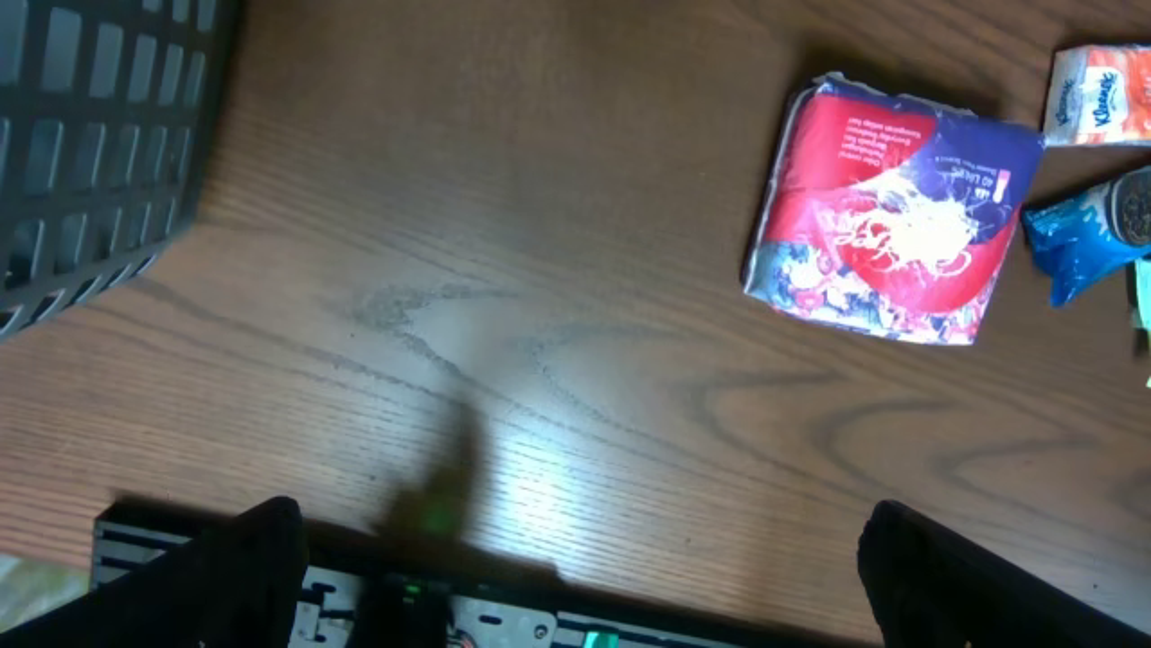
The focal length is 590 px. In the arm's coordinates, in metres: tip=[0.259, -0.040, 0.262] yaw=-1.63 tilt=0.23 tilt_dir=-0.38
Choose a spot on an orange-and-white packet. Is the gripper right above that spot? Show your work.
Orange-and-white packet: at (1101, 78)
Where the gripper would land: (544, 275)
Gap right in the picture ≈ 0.306 m
Gap up in the picture ≈ 0.117 m
Picture right, in the arm's axes = (cos(yaw), sin(yaw)) = (cos(-1.63), sin(-1.63)) = (-0.059, -0.998)
Picture up, in the arm's axes = (-sin(yaw), cos(yaw)) = (0.998, -0.059)
Move = gap right · picture right + gap up · picture up = 0.306 · (-0.059, -0.998) + 0.117 · (0.998, -0.059) = (0.099, -0.312) m
New position = tip + move = (0.259, -0.040) + (0.099, -0.312) = (0.358, -0.352) m
Length of the move = √(0.099² + (-0.312)²) = 0.327 m
Lined up (within 0.02 m)? 0.327 ≥ 0.02, so no
